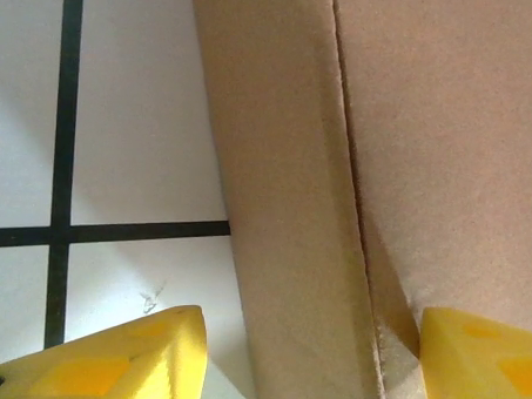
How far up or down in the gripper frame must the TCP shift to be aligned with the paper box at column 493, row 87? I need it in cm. 4 up
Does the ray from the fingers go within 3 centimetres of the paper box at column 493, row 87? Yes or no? no
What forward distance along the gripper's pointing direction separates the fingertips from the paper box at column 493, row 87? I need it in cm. 4
